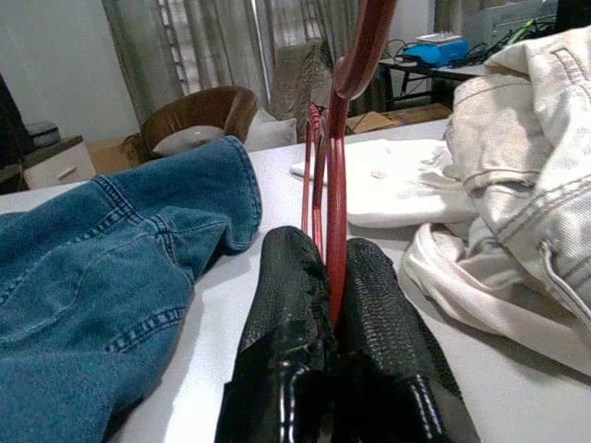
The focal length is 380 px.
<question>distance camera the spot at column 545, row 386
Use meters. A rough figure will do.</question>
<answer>0.18m</answer>
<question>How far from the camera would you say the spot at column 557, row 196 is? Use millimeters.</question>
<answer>173mm</answer>
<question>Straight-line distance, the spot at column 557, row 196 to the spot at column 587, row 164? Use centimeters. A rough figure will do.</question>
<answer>2cm</answer>
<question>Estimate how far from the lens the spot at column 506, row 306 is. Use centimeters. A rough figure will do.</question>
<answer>20cm</answer>
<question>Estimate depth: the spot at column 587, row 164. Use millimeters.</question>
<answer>174mm</answer>
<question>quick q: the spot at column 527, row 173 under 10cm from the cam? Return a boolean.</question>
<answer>false</answer>
